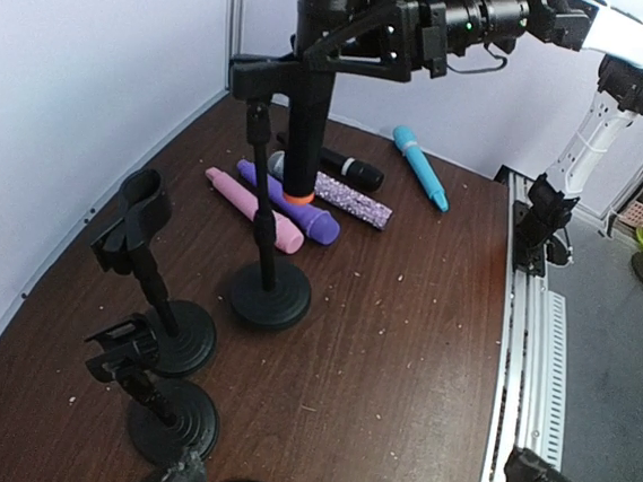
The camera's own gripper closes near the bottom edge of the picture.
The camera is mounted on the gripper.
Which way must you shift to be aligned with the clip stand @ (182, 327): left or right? Pretty sure it's left.
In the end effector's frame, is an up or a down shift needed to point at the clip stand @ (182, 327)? Move the gripper down.
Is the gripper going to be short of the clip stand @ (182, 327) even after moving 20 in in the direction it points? Nope
